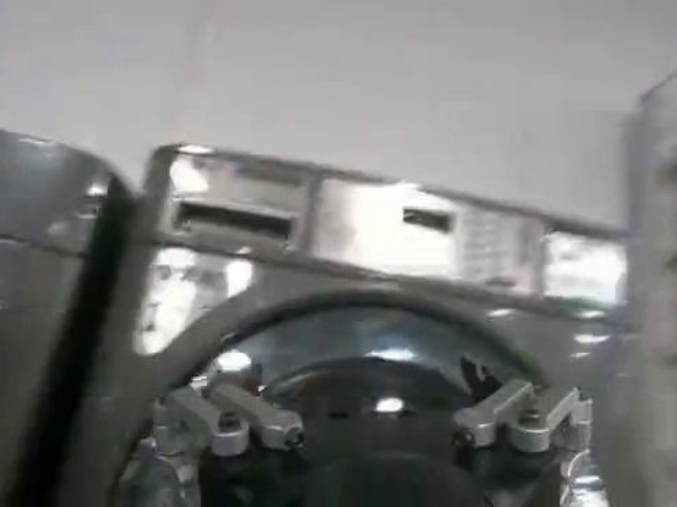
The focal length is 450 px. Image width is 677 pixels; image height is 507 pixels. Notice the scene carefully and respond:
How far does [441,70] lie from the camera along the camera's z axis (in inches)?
61.92

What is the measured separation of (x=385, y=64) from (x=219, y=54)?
55.3 cm

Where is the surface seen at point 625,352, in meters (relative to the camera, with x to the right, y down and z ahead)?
(0.379, 0.130, 0.583)

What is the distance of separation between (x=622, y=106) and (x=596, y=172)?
0.312 metres

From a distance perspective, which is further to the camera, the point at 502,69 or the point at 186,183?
the point at 502,69

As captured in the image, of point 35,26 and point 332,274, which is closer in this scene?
point 332,274

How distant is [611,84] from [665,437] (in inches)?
48.65

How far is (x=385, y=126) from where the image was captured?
1.485 m

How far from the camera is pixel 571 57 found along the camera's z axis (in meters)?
1.665

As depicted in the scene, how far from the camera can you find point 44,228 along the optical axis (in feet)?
1.866

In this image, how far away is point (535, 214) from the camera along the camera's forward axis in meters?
0.587

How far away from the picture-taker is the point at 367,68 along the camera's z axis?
1535 millimetres

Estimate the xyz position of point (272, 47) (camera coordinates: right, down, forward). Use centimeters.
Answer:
(-22.0, -68.5, 150.3)

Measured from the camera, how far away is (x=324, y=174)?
613 millimetres

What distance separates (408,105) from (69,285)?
123.9 centimetres

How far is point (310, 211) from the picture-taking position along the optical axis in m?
0.596

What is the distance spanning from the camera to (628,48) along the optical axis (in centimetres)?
171.3

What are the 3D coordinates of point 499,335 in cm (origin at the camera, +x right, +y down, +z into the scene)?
(19.9, 10.1, 54.9)

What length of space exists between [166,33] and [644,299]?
176.6 centimetres

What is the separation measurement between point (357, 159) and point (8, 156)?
1.004m

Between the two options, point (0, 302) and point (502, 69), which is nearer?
point (0, 302)
